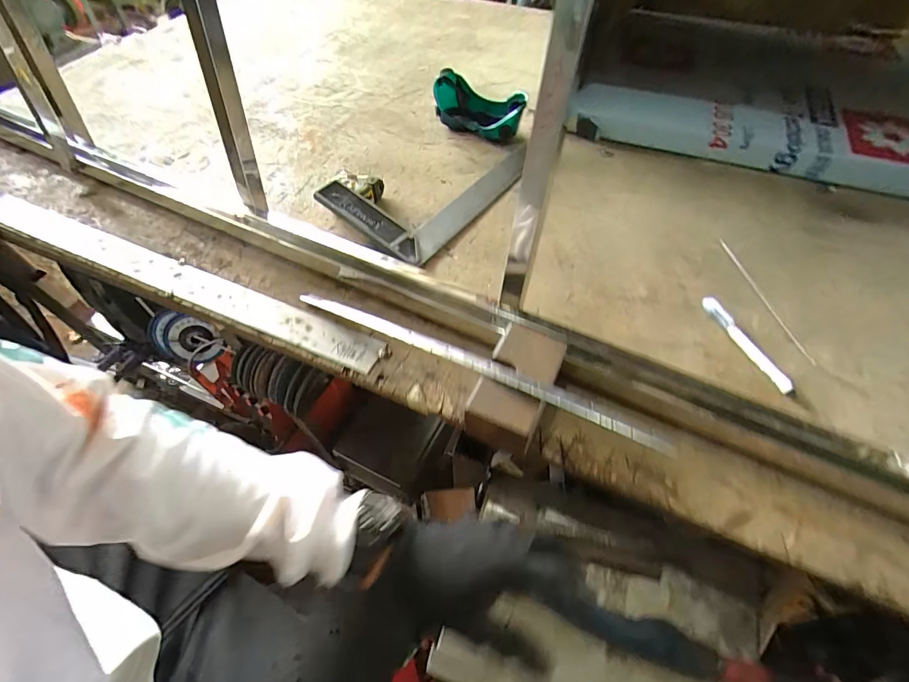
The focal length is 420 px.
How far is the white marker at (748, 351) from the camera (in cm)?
48.9
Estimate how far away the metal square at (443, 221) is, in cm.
65.4
